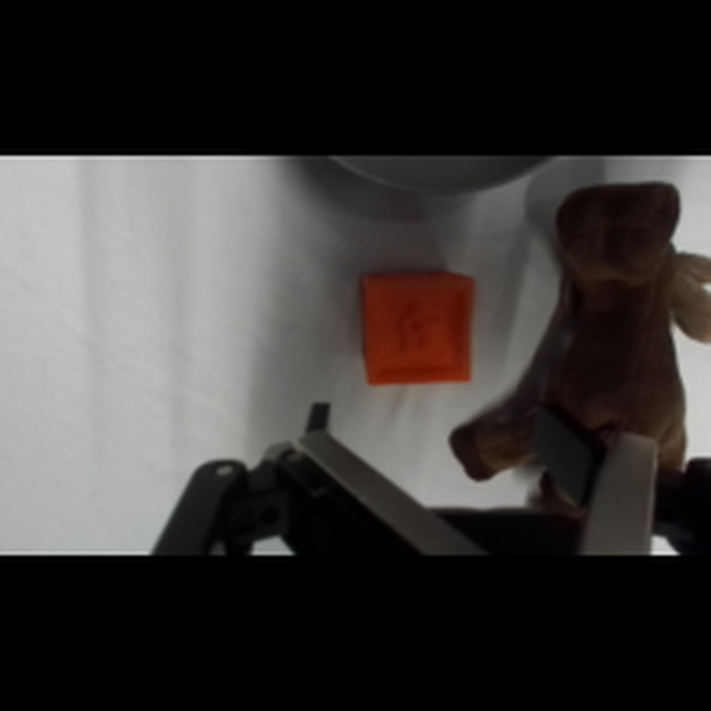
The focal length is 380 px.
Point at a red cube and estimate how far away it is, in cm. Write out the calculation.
Location: (417, 328)
Edge pixels: (416, 275), (420, 383)
Apparent size = sqrt((420 - 416)^2 + (383 - 275)^2) = 108 px
Actual size ≈ 5.5 cm
Distance = focal length * actual size / apparent size = 380 * 5.5 / 108 = 19.4 cm
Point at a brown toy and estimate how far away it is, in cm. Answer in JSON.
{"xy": [611, 318], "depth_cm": 20.5}
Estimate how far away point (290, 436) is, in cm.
26.6
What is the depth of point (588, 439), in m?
0.115
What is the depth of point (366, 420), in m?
0.264
